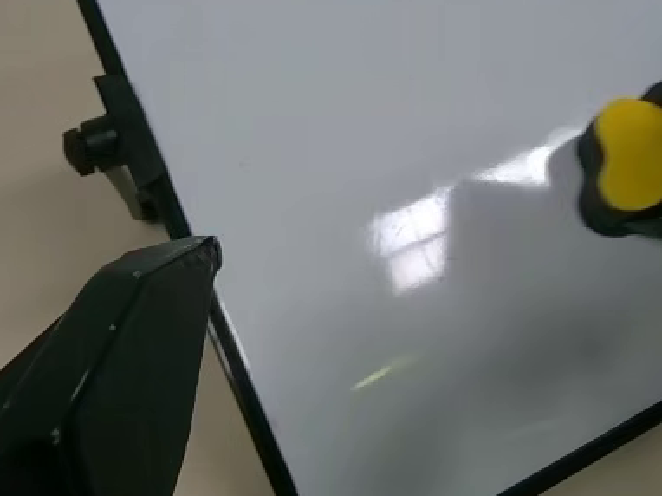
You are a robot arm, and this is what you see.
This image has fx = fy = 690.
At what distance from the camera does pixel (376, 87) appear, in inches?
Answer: Approximately 7.2 inches
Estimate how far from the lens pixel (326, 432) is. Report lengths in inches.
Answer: Approximately 6.4 inches
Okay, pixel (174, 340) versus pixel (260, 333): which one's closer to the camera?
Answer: Pixel (174, 340)
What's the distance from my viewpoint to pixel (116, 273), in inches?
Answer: Approximately 3.2 inches
